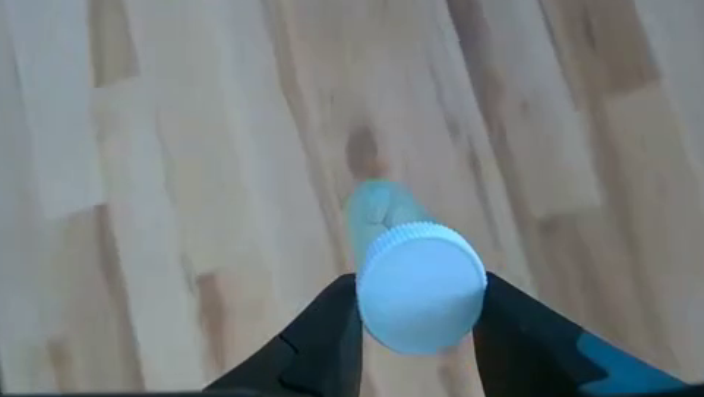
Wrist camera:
Input: How far does the camera sit from the point at (373,254)?
a: 9 cm
b: 13 cm
c: 18 cm
d: 6 cm
Output: a
Input: how far away is the point at (507,327) from the camera in this shot
a: 8 cm
b: 13 cm
c: 22 cm
Output: a
Input: What is the Euclidean distance between the point at (565,134) and the point at (570,201)?
a: 13 cm
b: 7 cm
c: 3 cm
Output: c
Input: How far does the camera sit from the point at (54,249)?
a: 29 cm
b: 52 cm
Output: a
